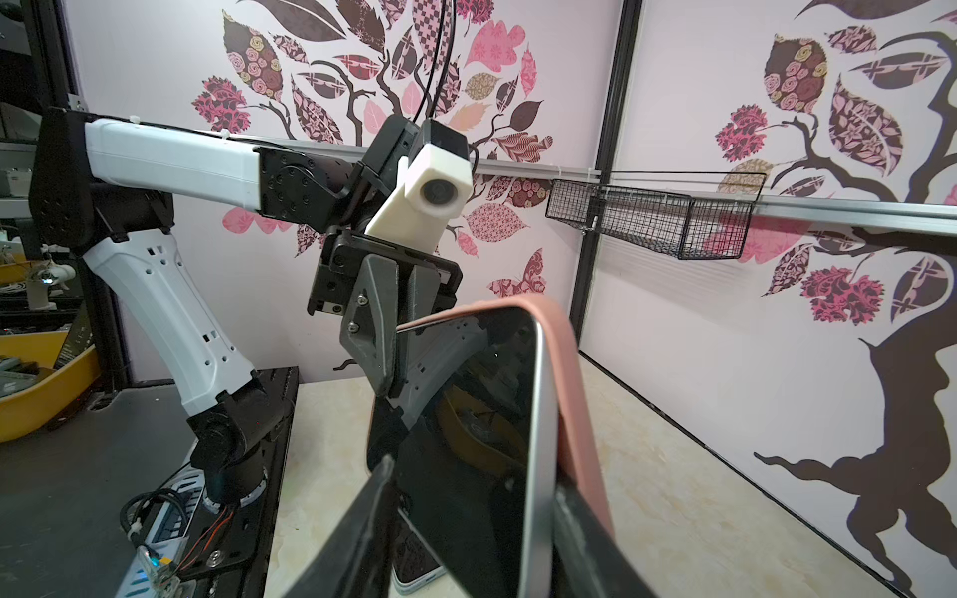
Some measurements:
the phone at (482, 413) height off gripper centerline, wrist view:
up by 1.4cm
forward distance from the jaw tips along the gripper's axis to the phone at (482, 413):
0.9cm
the phone at (482, 413) side-to-side offset from the gripper axis:
right by 0.4cm
